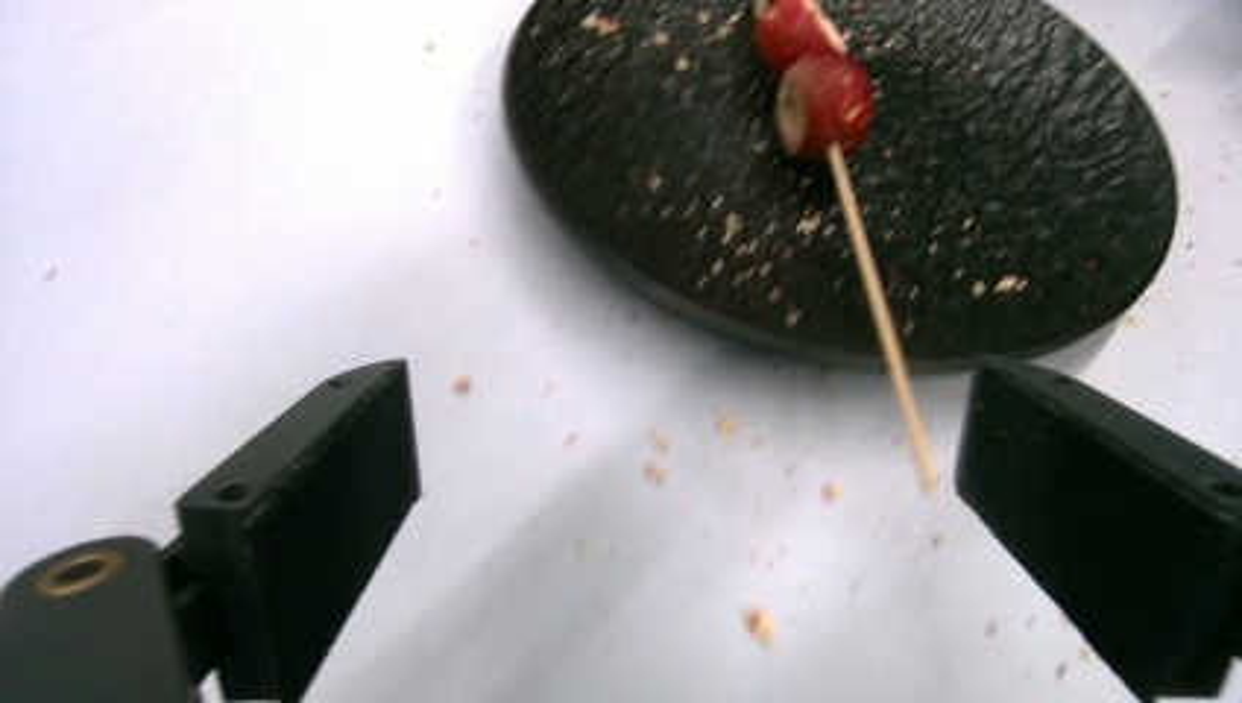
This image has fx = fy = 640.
<question>If paint floods the photo upward from the bottom, does the thin wooden skewer at [930, 475] stay clear of it longer than the cored red fruit at [824, 109]?
1. yes 2. no</question>
<answer>2. no</answer>
<question>To make the centring error on the thin wooden skewer at [930, 475] worse, should the camera be rotated left or right?
1. left 2. right</question>
<answer>1. left</answer>
